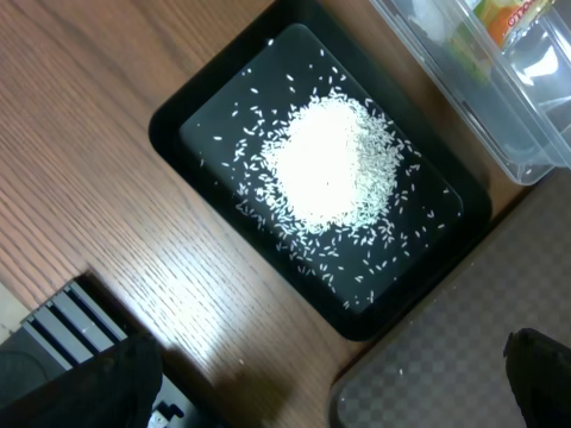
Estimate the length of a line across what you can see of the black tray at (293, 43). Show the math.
Actual size: about 30.2 cm
Edge pixels: (216, 56), (437, 281)
Size in the image = sqrt((437 - 216)^2 + (281 - 56)^2) = 315 px
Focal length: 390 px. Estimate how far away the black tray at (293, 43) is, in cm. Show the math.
Depth = focal length * actual size / size in the image = 390 * 30.2 / 315 = 37.4 cm
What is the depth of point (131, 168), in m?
0.356
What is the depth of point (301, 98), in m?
0.366
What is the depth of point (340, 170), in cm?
37.4
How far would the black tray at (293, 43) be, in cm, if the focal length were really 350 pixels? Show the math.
Depth = focal length * actual size / size in the image = 350 * 30.2 / 315 = 33.6 cm
